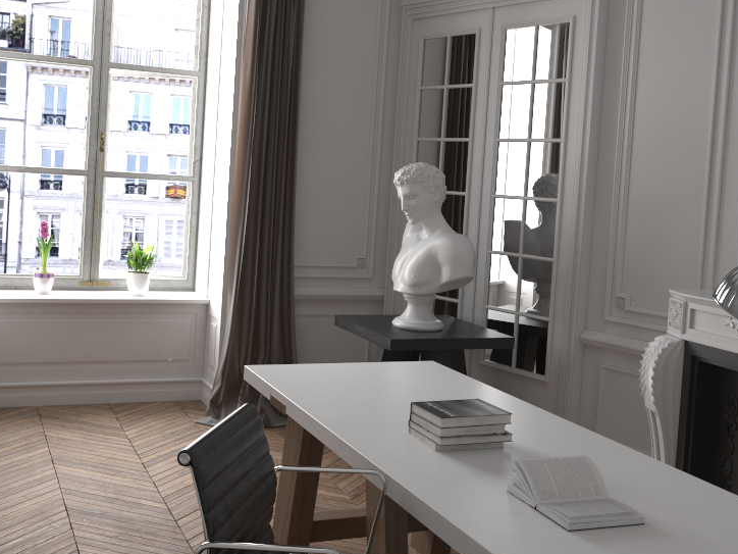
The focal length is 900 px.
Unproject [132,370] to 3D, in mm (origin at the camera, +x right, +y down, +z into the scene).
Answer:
(-1560, 615, 5923)

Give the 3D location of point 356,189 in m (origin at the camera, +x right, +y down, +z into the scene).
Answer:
(-0.09, -0.59, 6.05)

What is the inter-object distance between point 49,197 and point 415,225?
4.80 metres

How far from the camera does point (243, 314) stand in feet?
18.7

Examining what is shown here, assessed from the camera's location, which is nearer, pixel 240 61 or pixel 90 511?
pixel 90 511

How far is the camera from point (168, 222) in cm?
902

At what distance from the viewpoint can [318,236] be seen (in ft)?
19.6

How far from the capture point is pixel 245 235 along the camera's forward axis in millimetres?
5659

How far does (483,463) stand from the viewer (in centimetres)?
271

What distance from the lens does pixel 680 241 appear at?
455 cm

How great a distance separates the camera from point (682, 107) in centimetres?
451

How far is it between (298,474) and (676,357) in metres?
1.77

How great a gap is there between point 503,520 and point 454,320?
10.4 feet

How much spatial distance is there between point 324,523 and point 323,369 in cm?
61

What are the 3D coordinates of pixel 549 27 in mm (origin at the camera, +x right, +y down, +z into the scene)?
(1020, -1408, 5041)

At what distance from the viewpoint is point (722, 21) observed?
4.33 m

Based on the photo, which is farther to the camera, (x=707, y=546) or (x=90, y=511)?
(x=90, y=511)

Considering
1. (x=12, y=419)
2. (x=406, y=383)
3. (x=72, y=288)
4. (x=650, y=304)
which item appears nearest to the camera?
(x=406, y=383)

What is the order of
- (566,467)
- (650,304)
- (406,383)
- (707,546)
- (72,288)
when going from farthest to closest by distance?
(72,288), (650,304), (406,383), (566,467), (707,546)

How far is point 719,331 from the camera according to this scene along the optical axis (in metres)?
3.90

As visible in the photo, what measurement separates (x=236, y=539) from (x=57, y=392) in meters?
3.89

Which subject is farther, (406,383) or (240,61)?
(240,61)

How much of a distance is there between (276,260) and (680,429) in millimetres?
2647
